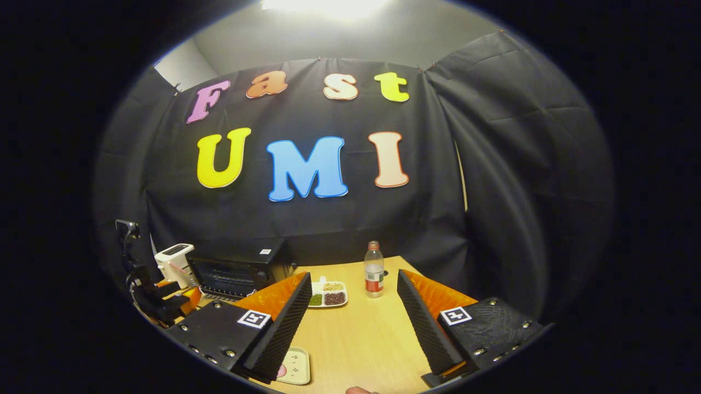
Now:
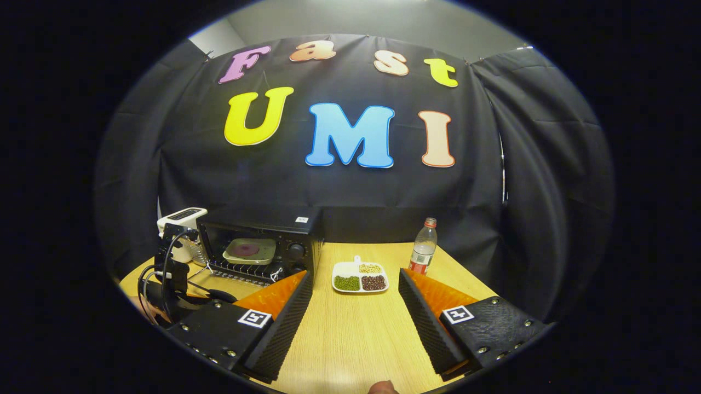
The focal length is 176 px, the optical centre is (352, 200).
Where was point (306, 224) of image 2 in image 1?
[268, 255]
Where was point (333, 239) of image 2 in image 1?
[303, 263]
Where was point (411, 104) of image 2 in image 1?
[361, 128]
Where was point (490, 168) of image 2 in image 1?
[448, 178]
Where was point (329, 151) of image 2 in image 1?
[288, 187]
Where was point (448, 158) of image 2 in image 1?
[402, 176]
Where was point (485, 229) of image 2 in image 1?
[451, 237]
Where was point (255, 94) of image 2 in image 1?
[219, 136]
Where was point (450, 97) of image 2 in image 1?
[401, 112]
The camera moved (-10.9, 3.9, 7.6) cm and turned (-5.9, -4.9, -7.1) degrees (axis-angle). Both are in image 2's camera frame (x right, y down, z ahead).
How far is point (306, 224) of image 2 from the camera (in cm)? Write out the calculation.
In image 1: (268, 255)
Lens distortion: too large to triangulate
Estimated depth ≈ 41.2 cm
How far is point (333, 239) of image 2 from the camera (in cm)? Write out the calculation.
In image 1: (303, 263)
Lens distortion: too large to triangulate
Estimated depth ≈ 69.7 cm
